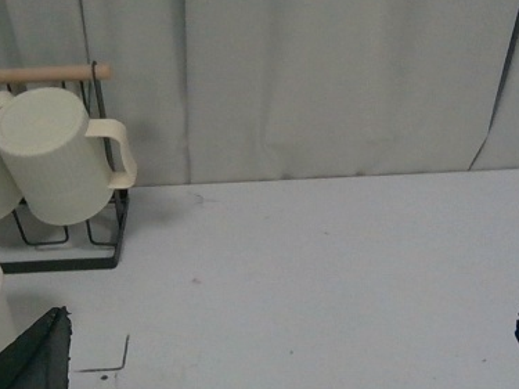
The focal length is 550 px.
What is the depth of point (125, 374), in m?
0.411
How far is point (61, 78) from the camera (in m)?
0.473
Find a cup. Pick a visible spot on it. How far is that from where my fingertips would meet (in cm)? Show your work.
Where the fingertips would meet: at (270, 310), depth ≈ 10.0 cm
Cup: at (47, 139), depth ≈ 41.7 cm
Ahead = object depth - fingertip depth = 41.7 - 10.0 = 31.7 cm
Right of the fingertips ≈ -14.4 cm
Down from the fingertips ≈ -5.9 cm
Total distance = √(ahead² + right² + down²) = √(31.7² + (-14.4)² + (-5.9)²) = 35.3 cm
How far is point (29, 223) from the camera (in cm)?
54.6
